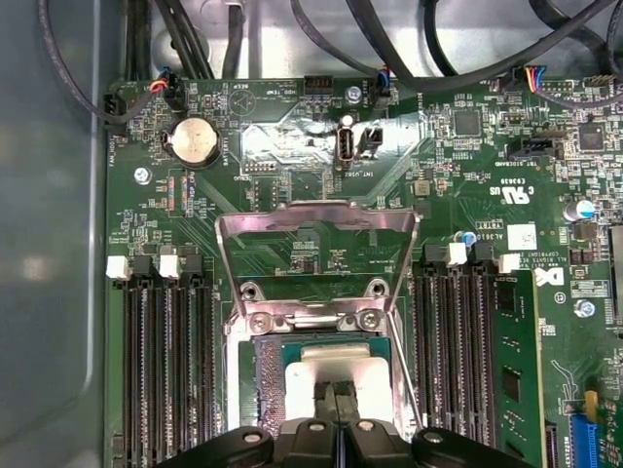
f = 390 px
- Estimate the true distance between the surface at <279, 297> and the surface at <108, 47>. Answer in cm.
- 14.0 cm
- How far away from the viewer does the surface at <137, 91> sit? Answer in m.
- Somewhere near 0.174 m.
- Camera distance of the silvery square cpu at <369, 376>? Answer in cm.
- I'd estimate 15.9 cm.
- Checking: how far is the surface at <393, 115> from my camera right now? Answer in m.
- That's 0.176 m.
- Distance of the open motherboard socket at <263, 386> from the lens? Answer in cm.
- Estimated at 16.3 cm.
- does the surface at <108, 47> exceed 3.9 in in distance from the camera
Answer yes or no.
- Yes
